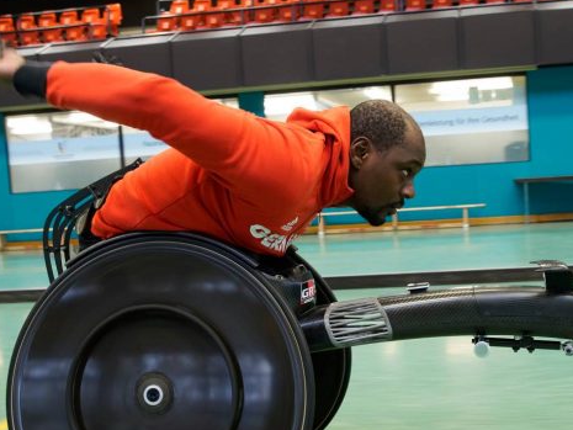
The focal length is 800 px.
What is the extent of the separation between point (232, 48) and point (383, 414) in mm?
13739

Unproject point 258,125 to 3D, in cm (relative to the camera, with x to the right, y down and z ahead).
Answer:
(-6, -21, 189)

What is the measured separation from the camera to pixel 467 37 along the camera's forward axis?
594 inches

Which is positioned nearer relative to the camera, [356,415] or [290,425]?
[290,425]

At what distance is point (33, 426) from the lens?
2.16m

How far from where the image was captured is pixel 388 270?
7.97 m

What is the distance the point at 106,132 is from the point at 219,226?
16.1 meters

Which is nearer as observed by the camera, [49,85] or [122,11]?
[49,85]

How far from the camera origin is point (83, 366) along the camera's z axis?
2.16m

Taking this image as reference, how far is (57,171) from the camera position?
18.3 m

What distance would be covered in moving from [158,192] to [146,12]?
19.4 metres

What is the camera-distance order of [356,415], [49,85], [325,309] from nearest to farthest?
1. [49,85]
2. [325,309]
3. [356,415]

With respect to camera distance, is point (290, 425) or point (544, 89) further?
point (544, 89)

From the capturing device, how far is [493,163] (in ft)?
52.2

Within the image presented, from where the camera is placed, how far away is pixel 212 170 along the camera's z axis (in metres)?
1.91

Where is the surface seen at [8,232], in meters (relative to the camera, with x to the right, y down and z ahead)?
(-5.56, 0.37, 16.95)

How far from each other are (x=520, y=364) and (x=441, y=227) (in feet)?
37.8

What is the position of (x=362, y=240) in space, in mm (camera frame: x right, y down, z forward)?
(1280, 434, 13296)

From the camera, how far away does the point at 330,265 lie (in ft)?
29.5

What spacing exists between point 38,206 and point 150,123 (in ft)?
56.9

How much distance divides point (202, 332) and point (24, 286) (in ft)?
23.7

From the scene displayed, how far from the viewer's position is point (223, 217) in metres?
2.17

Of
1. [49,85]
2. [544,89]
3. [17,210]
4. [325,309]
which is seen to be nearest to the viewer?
[49,85]
